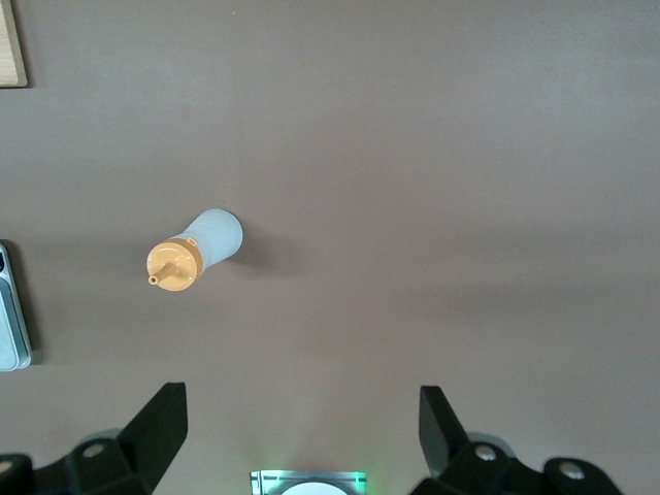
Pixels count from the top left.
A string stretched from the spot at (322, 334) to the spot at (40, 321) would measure 44 cm.
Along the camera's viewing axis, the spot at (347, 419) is 64 cm out.
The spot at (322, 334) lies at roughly 60 cm from the camera.
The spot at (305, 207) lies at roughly 55 cm from the camera.
